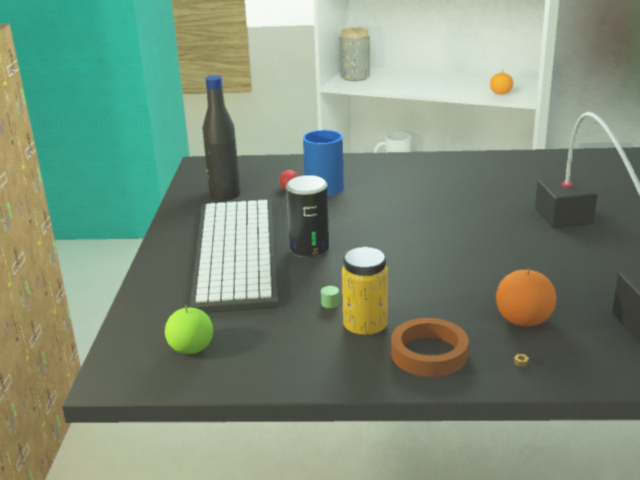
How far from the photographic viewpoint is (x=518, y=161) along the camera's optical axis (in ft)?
5.553

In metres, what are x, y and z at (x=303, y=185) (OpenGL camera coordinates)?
(-0.026, 0.087, -1.323)

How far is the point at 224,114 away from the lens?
4.960ft

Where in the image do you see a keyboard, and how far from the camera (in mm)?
(235, 258), 1341 mm

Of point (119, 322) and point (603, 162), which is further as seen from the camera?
point (603, 162)

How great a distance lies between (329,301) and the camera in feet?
3.999

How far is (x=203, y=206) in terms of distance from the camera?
1.522 metres

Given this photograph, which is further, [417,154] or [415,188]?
[417,154]

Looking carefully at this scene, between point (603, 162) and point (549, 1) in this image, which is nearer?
point (603, 162)

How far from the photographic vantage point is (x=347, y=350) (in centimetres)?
112.8

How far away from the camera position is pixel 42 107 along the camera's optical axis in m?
2.636

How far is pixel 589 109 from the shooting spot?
2.598 m

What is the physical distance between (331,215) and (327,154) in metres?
0.120

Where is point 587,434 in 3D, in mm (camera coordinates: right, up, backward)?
(612, -445, -1895)

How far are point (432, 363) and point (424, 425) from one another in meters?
0.931

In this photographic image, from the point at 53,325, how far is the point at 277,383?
0.992 m

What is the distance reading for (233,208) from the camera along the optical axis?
1.503m

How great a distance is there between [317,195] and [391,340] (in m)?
0.307
